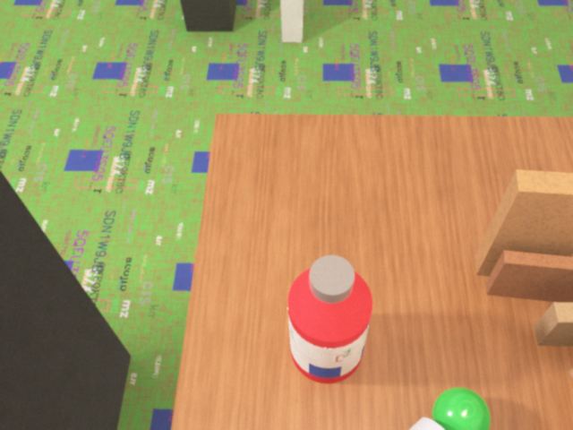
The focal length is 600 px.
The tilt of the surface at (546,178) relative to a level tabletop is 0°.
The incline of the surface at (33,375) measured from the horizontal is 90°.
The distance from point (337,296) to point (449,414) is 13.6cm.
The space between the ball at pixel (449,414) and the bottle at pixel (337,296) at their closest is 6.6cm.
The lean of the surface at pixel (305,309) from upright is 33°.
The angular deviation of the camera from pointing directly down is 33°.
